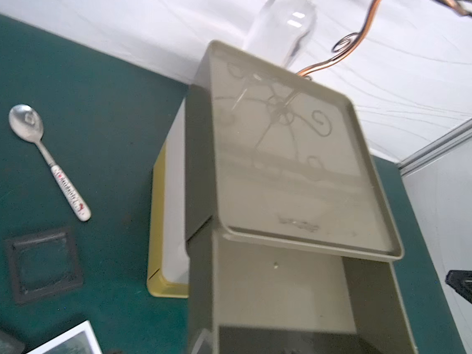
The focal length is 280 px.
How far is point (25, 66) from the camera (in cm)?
42.6
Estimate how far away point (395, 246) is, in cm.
26.1
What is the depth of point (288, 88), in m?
0.298
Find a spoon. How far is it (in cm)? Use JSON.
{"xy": [23, 118], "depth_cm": 37.3}
